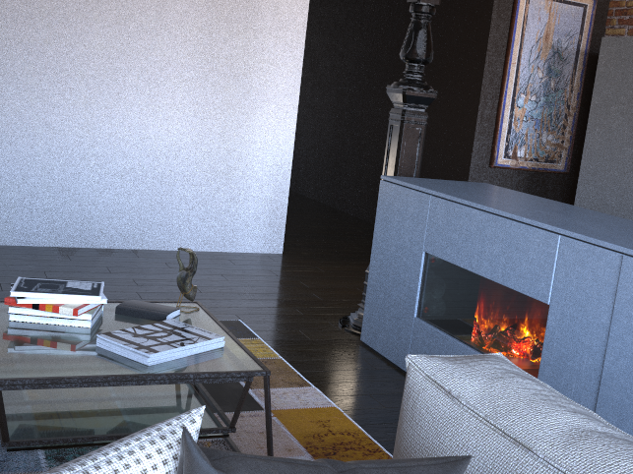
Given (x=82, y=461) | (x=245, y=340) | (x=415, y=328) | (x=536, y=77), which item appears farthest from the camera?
(x=536, y=77)

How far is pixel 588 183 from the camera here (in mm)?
6193

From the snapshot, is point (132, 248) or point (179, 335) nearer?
point (179, 335)

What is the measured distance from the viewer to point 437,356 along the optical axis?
1976 mm

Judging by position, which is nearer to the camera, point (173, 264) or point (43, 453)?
point (43, 453)

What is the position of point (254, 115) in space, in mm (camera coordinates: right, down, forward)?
(-429, -844, 6103)

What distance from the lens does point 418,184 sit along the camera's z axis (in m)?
3.94

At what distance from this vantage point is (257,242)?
248 inches

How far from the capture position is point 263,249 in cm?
633

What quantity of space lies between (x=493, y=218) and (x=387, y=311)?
0.93 m

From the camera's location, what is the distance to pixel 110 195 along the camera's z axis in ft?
19.1

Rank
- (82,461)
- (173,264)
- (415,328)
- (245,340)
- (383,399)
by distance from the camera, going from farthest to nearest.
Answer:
1. (173,264)
2. (245,340)
3. (415,328)
4. (383,399)
5. (82,461)

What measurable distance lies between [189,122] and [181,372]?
375 centimetres

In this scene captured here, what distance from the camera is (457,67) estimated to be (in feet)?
23.3

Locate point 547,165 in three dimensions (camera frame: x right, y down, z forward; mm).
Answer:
(1896, -585, 7095)

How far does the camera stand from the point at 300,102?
10.2 metres

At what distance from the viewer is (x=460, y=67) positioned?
23.2 feet

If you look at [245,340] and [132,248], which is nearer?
[245,340]

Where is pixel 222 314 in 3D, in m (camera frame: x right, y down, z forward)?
(-0.49, 0.40, 4.57)

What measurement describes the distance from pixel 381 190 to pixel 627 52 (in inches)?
106

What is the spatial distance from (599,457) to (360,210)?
719cm

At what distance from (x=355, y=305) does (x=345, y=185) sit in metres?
4.01

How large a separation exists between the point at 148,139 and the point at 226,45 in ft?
2.70
